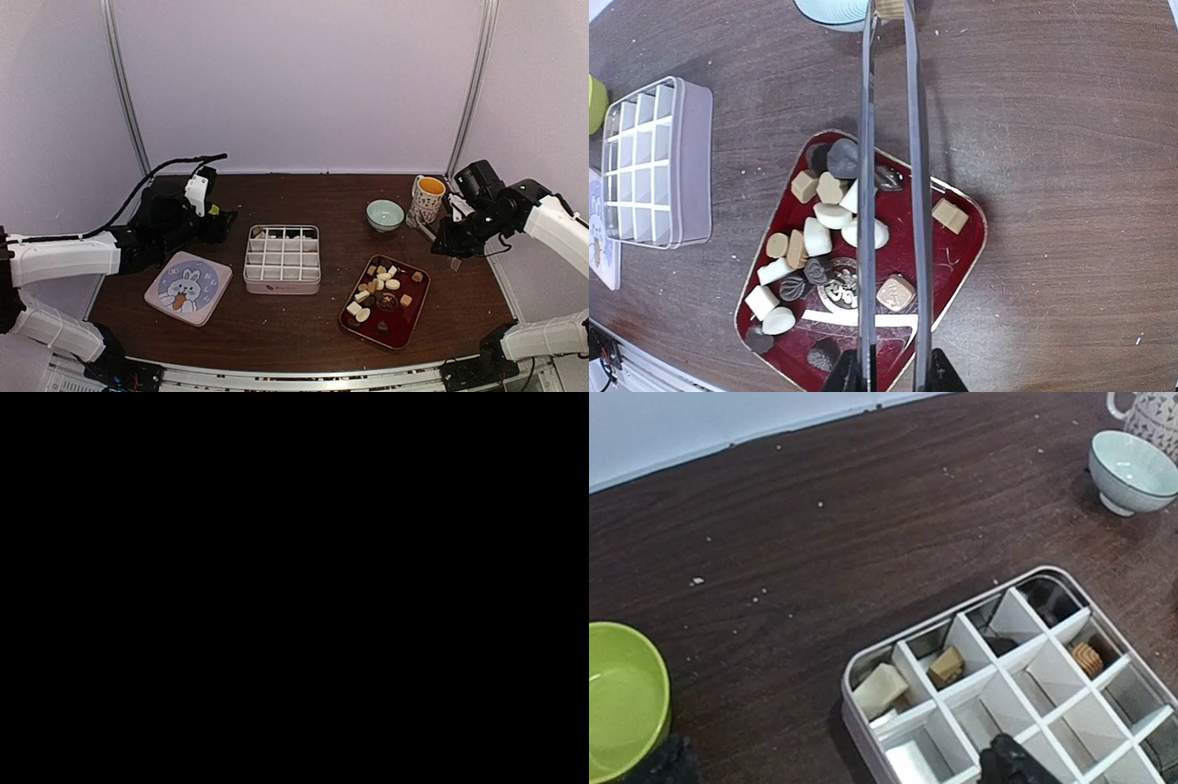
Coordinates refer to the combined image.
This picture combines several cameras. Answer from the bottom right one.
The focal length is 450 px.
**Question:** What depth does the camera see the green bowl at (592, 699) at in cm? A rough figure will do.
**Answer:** 27 centimetres

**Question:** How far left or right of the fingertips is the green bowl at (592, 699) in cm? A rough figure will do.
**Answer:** left: 18 centimetres

